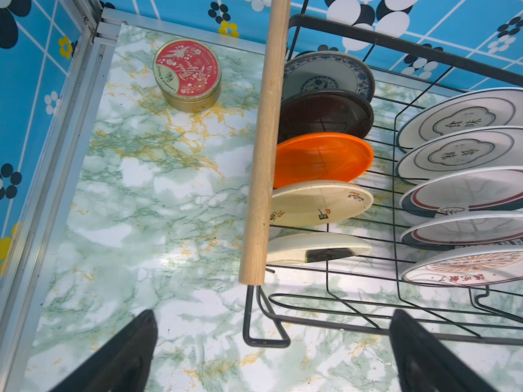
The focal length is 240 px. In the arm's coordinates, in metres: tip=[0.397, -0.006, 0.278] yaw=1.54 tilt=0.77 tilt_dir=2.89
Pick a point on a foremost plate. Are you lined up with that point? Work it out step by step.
Foremost plate: at (476, 266)
Where the gripper would land if lowered straight down: (247, 295)
Offset right in the picture ~ 0.320 m
Offset up in the picture ~ 0.010 m
Picture right, in the arm's axes = (cos(yaw), sin(yaw)) = (cos(1.54), sin(1.54)) = (0.031, 1.000)
Picture up, in the arm's axes = (-sin(yaw), cos(yaw)) = (-1.000, 0.031)
Move = offset right * picture right + offset up * picture up = 0.320 * (0.031, 1.000) + 0.010 * (-1.000, 0.031) = (0.000, 0.320) m
Goal = tip + move = (0.397, -0.006) + (0.000, 0.320) = (0.397, 0.314) m
Length of the move = sqrt(0.000**2 + 0.320**2) = 0.320 m
Lined up (within 0.02 m)? 0.320 >= 0.02, so no
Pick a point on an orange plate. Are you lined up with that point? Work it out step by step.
Orange plate: at (324, 154)
Where the gripper would land if lowered straight down: (247, 295)
Offset right in the picture ~ 0.102 m
Offset up in the picture ~ 0.137 m
Picture right, in the arm's axes = (cos(yaw), sin(yaw)) = (cos(1.54), sin(1.54)) = (0.031, 1.000)
Picture up, in the arm's axes = (-sin(yaw), cos(yaw)) = (-1.000, 0.031)
Move = offset right * picture right + offset up * picture up = 0.102 * (0.031, 1.000) + 0.137 * (-1.000, 0.031) = (-0.134, 0.106) m
Goal = tip + move = (0.397, -0.006) + (-0.134, 0.106) = (0.263, 0.100) m
Length of the move = sqrt((-0.134)**2 + 0.106**2) = 0.171 m
Lined up (within 0.02 m)? 0.171 >= 0.02, so no
